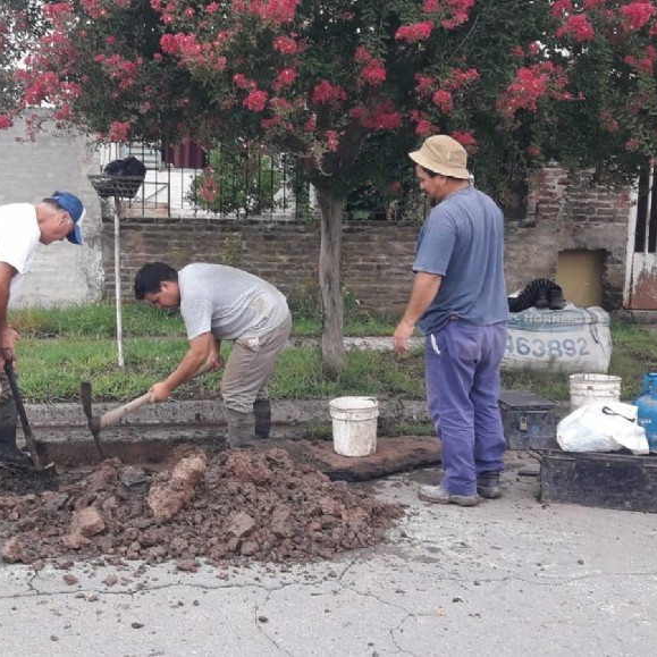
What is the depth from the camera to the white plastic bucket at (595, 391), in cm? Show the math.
Edge pixels: (569, 391), (620, 391)
Real size parallel to the image plane ≈ 36.5 cm
Size in the image = 620 - 569 = 51 px
Focal length ≈ 910 px
Distance from the camera = focal length * real size / size in the image = 910 * 36.5 / 51 = 651.3 cm
